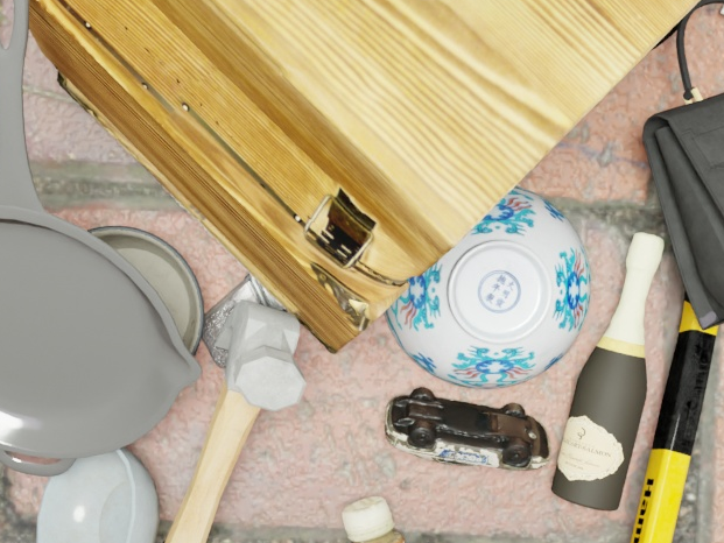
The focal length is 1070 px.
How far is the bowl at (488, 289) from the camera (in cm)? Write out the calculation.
Edges: (419, 366), (575, 229)
Physical size: about 13.6 cm
Size in pixels = sqrt((575 - 419)^2 + (366 - 229)^2) = 208 px
Distance = focal length * physical size / size in pixels = 1070 * 13.6 / 208 = 70.0 cm
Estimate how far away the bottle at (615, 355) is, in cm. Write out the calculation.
Edges: (648, 233), (581, 506)
Physical size: about 18.8 cm
Size in pixels = sqrt((648 - 581)^2 + (506 - 233)^2) = 281 px
Distance = focal length * physical size / size in pixels = 1070 * 18.8 / 281 = 71.6 cm
